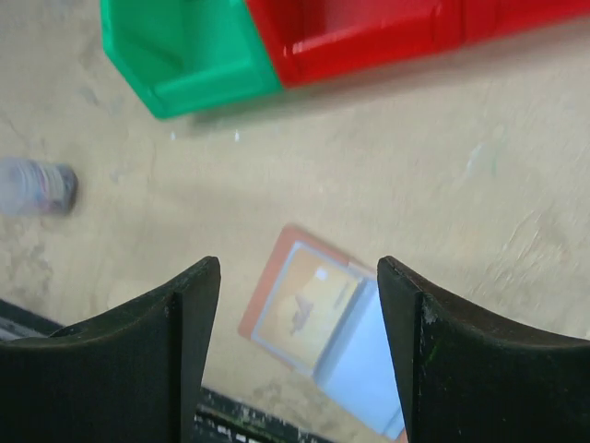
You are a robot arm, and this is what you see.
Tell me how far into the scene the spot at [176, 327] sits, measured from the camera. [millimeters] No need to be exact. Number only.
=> 98
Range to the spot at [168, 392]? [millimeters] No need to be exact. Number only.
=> 92
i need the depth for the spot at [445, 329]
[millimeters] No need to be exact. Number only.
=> 81
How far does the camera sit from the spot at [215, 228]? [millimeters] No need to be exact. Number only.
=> 323
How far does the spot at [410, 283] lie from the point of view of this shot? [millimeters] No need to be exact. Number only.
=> 111
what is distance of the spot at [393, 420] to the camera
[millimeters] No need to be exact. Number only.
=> 260
